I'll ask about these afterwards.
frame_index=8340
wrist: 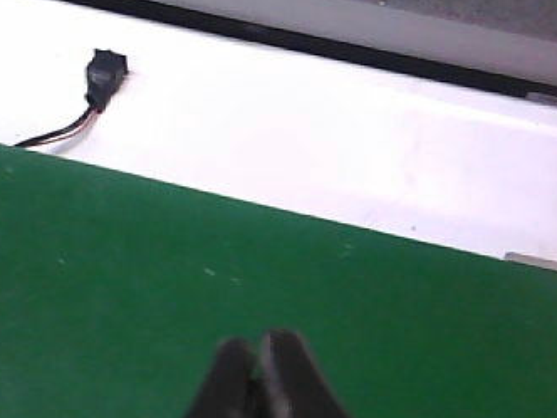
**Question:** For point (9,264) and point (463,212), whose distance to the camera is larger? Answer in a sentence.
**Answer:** Between point (9,264) and point (463,212), the greater distance from the camera belongs to point (463,212).

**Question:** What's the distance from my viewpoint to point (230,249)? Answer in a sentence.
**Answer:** The range from the camera to point (230,249) is 13.9 inches.

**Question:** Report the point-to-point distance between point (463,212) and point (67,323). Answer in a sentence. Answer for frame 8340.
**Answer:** The distance separating point (463,212) and point (67,323) is roughly 9.2 inches.

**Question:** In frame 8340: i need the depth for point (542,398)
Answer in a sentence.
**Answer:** Looking through the camera, point (542,398) is about 12.8 inches away.

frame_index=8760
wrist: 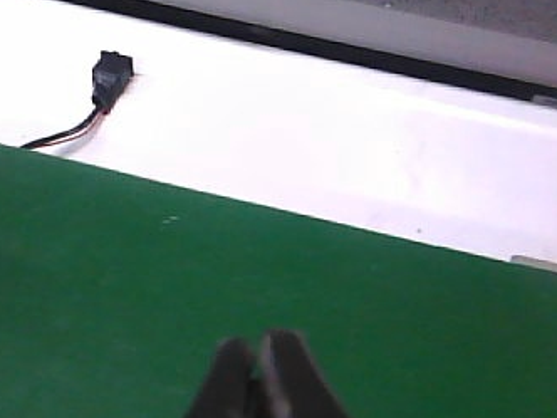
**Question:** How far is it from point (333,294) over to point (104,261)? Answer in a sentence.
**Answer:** The distance of point (333,294) from point (104,261) is about 3.8 inches.

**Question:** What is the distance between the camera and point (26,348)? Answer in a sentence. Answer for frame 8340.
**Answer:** The estimated depth of point (26,348) from the camera is 12.6 inches.

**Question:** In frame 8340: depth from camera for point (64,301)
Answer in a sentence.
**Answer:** Point (64,301) has a depth from the camera of 13.1 inches.

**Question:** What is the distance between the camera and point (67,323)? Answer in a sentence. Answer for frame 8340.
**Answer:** The scene depth at point (67,323) is 12.9 inches.

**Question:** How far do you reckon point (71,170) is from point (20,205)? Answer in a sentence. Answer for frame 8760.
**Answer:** The distance separating point (71,170) and point (20,205) is roughly 1.1 inches.

